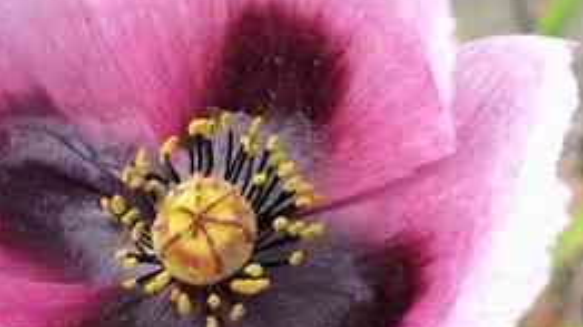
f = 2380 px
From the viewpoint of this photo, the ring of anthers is 0.248 m away.
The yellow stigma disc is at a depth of 0.249 m.
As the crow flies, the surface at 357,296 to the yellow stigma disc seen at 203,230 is 0.021 m.
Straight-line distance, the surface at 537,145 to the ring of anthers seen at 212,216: 0.040 m.
